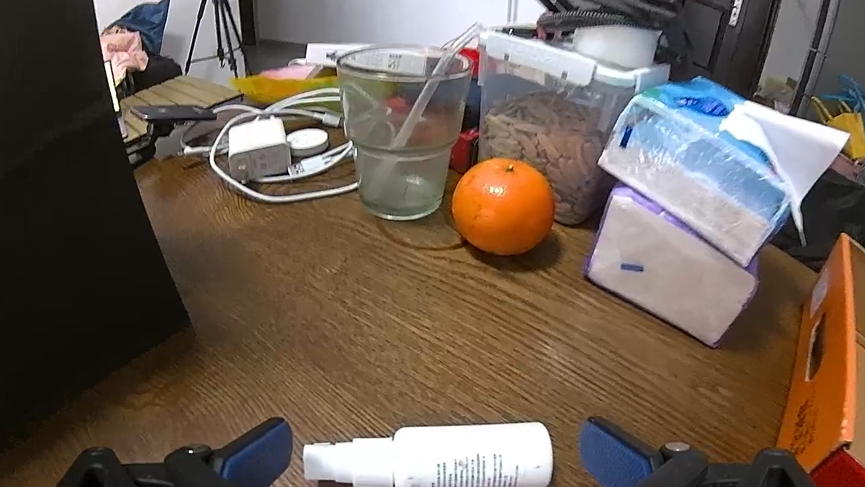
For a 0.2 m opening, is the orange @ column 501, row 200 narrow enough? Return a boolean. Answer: True
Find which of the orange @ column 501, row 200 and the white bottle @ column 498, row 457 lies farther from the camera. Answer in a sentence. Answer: The orange, it's more distant.
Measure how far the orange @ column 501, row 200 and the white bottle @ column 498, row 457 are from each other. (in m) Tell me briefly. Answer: ~0.151 m
